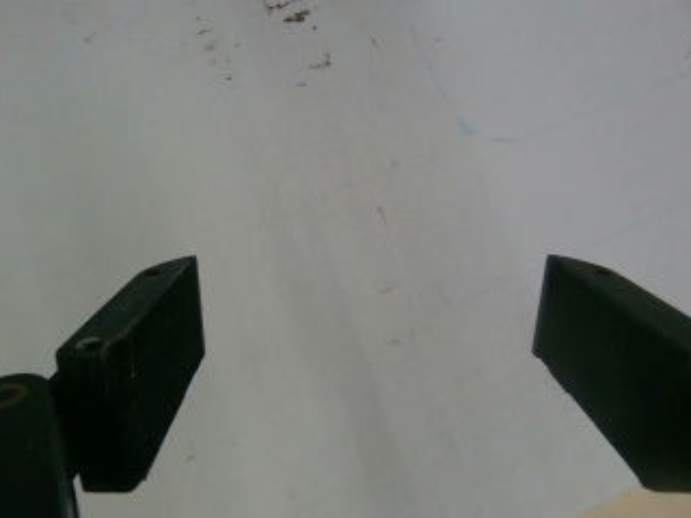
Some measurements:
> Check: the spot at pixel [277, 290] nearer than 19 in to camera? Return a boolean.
true
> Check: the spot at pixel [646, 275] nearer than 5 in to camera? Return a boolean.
false
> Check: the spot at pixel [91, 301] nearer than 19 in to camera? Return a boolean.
true
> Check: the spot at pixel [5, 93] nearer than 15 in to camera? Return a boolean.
true
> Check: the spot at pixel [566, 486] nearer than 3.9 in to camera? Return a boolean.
false
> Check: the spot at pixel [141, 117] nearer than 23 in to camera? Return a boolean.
true
